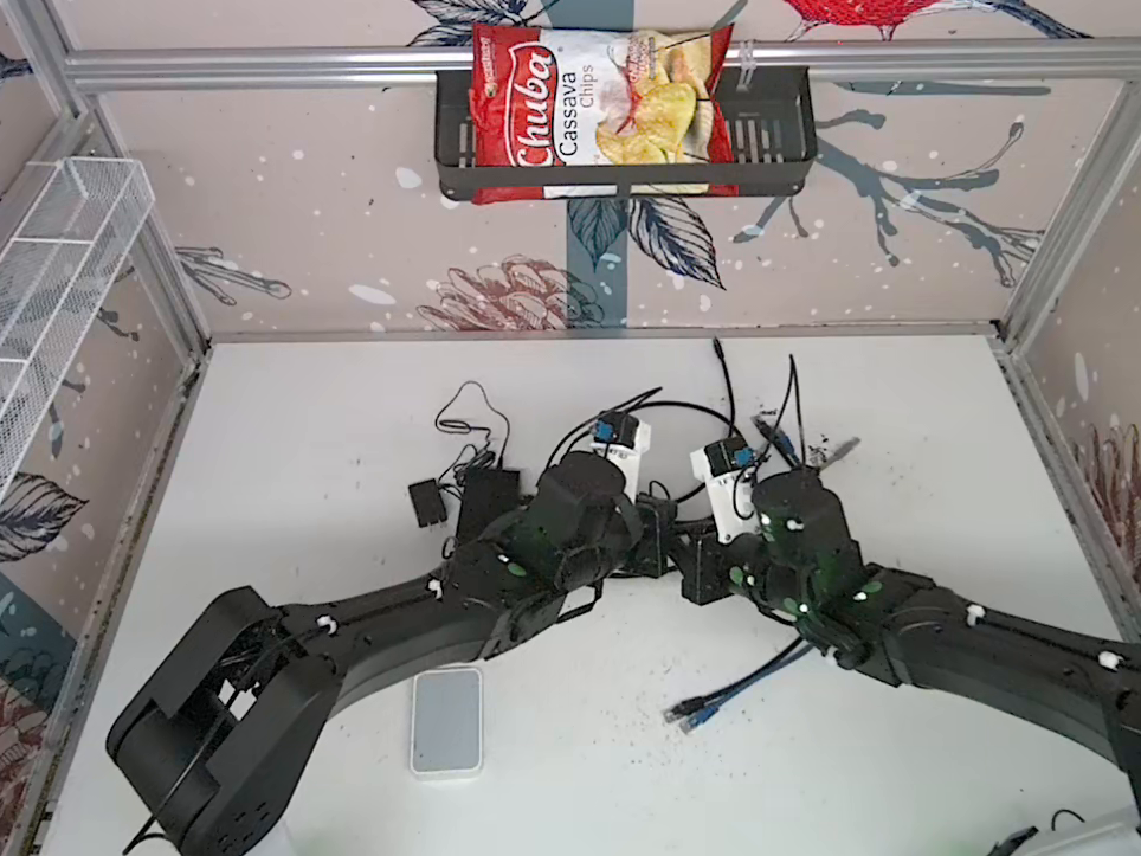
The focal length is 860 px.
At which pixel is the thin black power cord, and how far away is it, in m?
(472, 380), 1.143 m
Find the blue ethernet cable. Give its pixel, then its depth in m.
(701, 715), 0.878 m
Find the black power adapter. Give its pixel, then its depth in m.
(426, 495), 1.057 m
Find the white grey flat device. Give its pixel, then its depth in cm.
(447, 708), 87.2 cm
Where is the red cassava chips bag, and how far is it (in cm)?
(648, 96), 90.1 cm
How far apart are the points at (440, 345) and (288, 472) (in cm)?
31.9
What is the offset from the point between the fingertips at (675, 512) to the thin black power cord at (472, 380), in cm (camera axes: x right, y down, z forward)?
-23.2, -14.1, 27.6
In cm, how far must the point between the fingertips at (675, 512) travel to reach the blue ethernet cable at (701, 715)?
21.1
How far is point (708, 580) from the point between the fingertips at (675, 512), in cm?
10.4
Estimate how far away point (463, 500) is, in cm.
104.1
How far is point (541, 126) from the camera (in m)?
0.91
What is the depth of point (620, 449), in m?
0.78
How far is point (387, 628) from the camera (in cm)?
53.8
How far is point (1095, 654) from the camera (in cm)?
51.2
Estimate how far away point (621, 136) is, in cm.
90.9
